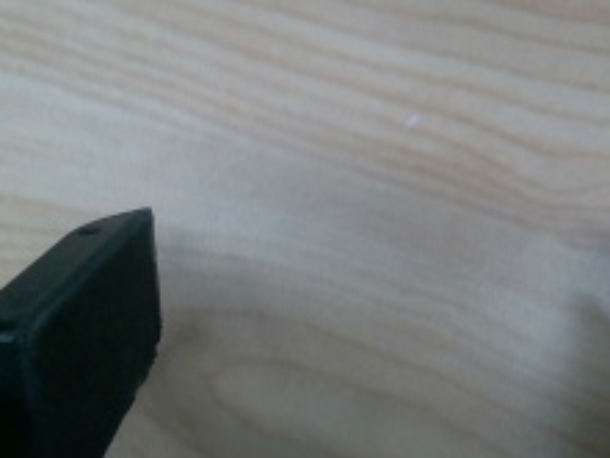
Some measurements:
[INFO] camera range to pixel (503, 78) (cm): 12.7
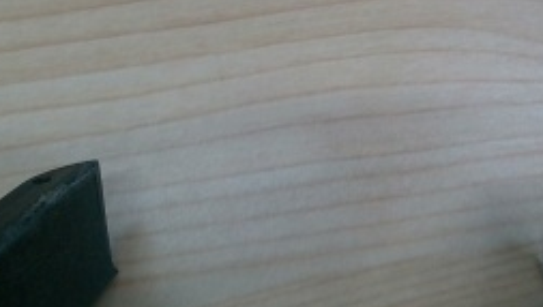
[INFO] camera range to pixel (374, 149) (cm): 11.1
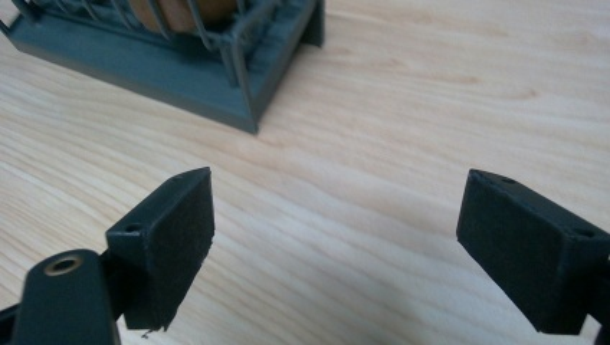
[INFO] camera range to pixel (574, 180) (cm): 14.8
